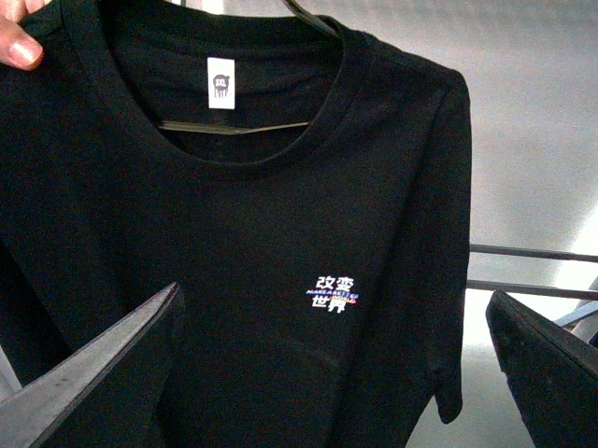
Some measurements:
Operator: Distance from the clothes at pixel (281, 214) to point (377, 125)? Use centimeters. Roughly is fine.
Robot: Approximately 10 centimeters.
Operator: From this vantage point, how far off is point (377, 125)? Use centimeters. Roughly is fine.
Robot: Approximately 28 centimeters.
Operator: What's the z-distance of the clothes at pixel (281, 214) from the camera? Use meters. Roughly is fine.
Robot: Approximately 0.30 meters.
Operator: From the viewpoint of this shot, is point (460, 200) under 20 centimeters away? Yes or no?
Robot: No.
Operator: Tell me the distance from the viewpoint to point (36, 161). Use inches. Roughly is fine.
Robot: Approximately 10 inches.
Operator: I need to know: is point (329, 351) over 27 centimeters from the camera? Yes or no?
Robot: Yes.
